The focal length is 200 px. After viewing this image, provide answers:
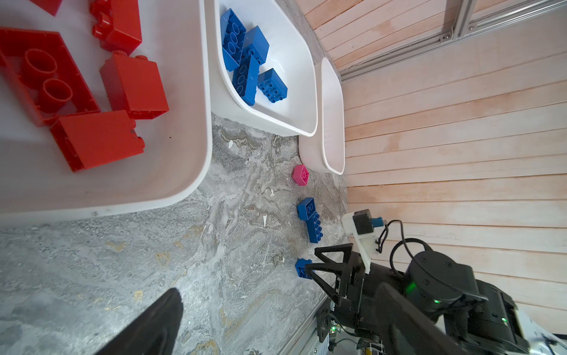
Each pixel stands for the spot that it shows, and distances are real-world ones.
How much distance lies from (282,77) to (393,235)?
2.272ft

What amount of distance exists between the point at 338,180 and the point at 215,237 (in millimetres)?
536

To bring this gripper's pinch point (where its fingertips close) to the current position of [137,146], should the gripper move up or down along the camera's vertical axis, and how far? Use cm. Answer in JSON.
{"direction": "up", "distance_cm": 7.7}

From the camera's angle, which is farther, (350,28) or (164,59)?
(350,28)

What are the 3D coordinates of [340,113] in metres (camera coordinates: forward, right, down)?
(0.555, 0.176, -0.182)

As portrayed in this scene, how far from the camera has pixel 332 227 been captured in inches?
24.63

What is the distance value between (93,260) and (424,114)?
3.065 ft

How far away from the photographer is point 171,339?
8.5 centimetres

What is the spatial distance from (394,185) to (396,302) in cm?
80.6

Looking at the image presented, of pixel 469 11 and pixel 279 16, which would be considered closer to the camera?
pixel 279 16

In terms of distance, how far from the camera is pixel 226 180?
0.902ft

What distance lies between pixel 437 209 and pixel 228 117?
78.9 cm

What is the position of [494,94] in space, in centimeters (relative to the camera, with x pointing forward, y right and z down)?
(62.7, 68.6, -26.3)

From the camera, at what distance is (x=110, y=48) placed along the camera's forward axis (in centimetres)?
16.6

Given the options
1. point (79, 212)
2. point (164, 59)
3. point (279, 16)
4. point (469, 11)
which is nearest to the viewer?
point (79, 212)

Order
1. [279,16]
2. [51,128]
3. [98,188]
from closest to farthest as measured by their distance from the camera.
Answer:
[51,128] < [98,188] < [279,16]

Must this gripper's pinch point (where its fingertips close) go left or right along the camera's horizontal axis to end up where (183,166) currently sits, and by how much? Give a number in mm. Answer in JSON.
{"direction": "left", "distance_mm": 83}

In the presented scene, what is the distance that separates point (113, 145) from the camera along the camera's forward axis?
14.4 cm

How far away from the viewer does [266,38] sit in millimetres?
332

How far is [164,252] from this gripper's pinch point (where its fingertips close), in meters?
0.156

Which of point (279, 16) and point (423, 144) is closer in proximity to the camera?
point (279, 16)

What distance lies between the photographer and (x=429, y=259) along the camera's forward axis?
0.870 ft

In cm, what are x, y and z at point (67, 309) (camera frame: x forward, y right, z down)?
(14.3, -15.2, 8.5)

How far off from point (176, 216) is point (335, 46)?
759 millimetres

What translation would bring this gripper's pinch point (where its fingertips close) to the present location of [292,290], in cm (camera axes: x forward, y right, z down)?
(30.7, 3.1, 15.1)

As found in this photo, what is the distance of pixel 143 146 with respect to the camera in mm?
161

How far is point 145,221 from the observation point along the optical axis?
0.188m
